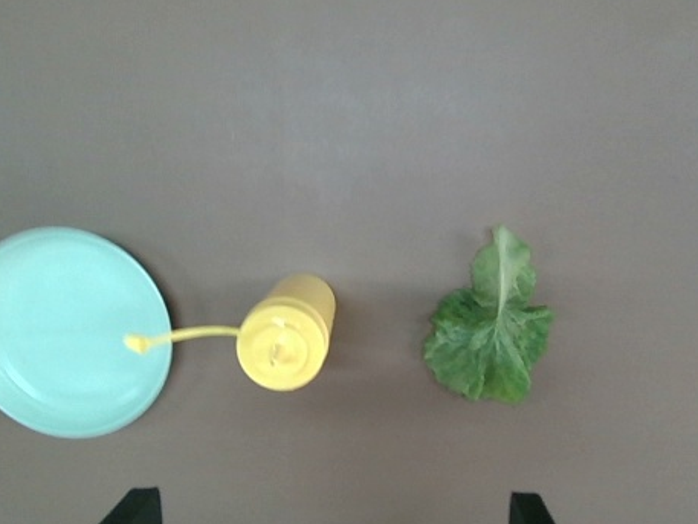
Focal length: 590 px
1. Roughly how far is the lettuce at x=491, y=333 from pixel x=403, y=216 in the actual scene (centimetres)?
13.9 cm
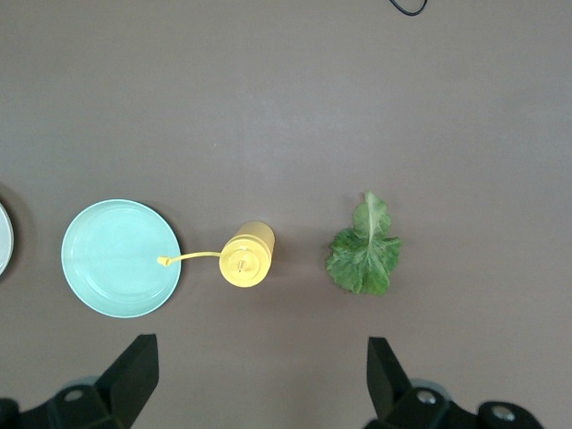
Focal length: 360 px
2. Roughly how far is the green lettuce leaf at x=364, y=251 from pixel x=67, y=187 in the actual scene (centimetres)?
50.7 cm
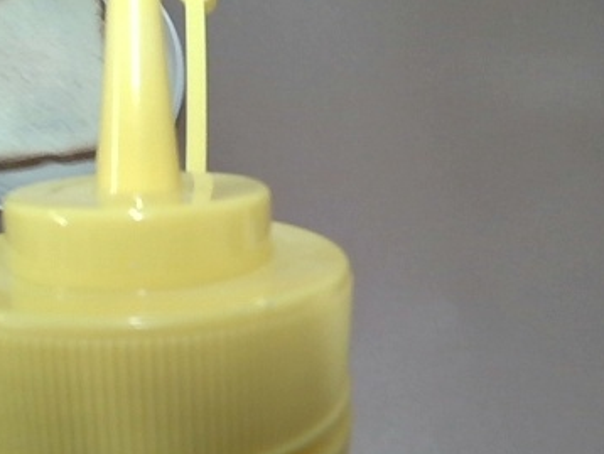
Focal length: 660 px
3. Roughly how far is pixel x=98, y=22 from the yellow squeeze bottle at x=135, y=397 in the actual scene (centimetres)?
45.9 cm
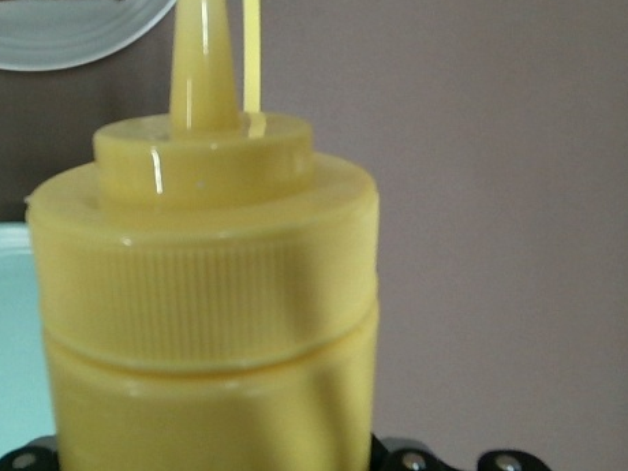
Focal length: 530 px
4. Roughly how far is pixel x=535, y=144 from the bottle at x=206, y=335 in the actual scene (centimetres)?
36.2 cm
